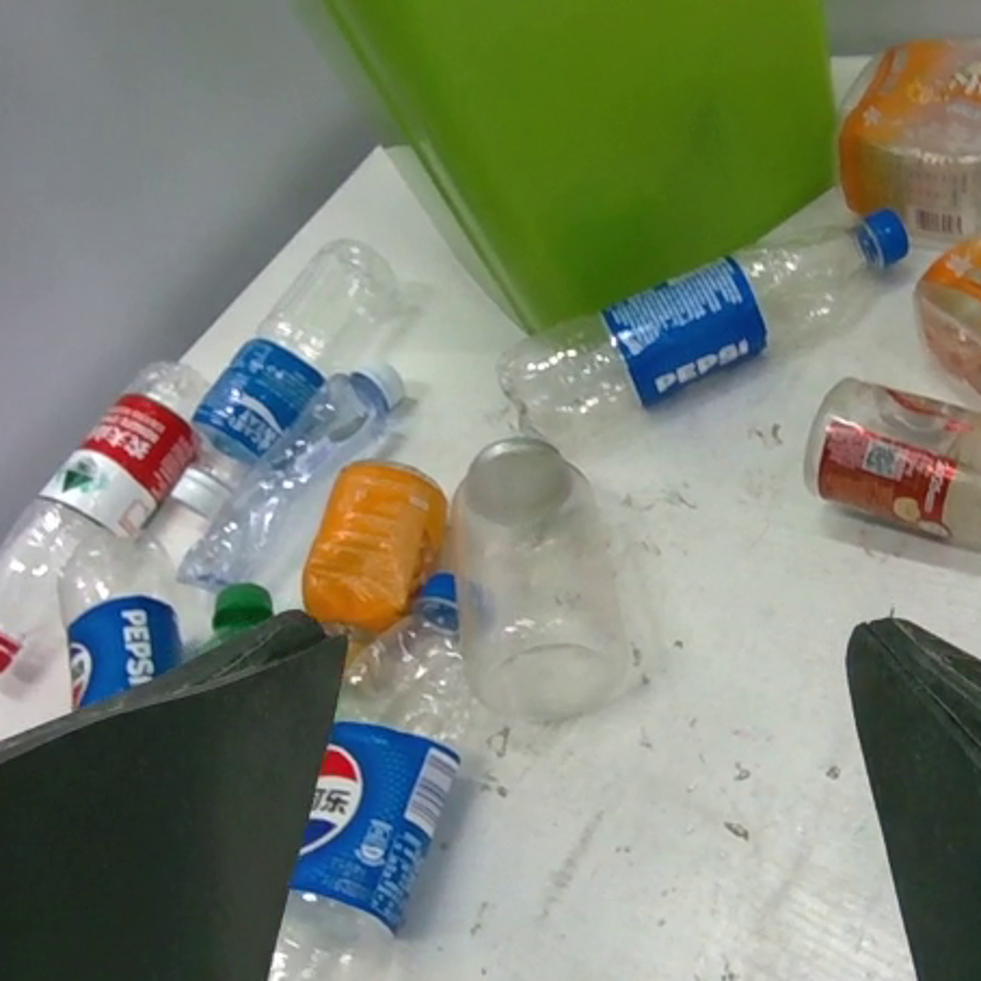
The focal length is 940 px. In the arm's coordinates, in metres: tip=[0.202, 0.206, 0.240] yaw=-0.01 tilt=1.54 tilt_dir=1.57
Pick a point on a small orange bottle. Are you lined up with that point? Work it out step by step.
Small orange bottle: at (377, 541)
Where the gripper would land if lowered vertically: (843, 969)
Gap right in the picture ≈ -0.195 m
Gap up in the picture ≈ 0.207 m
Picture right, in the arm's axes = (cos(yaw), sin(yaw)) = (cos(-0.01), sin(-0.01)) = (1.000, -0.010)
Picture up, in the arm's axes = (-sin(yaw), cos(yaw)) = (0.010, 1.000)
Move = gap right × picture right + gap up × picture up = -0.195 × (1.000, -0.010) + 0.207 × (0.010, 1.000) = (-0.193, 0.209) m
New position = tip + move = (0.202, 0.206) + (-0.193, 0.209) = (0.009, 0.415) m
Length of the move = √((-0.193)² + 0.209²) = 0.284 m
Lined up (within 0.02 m)? 0.284 ≥ 0.02, so no
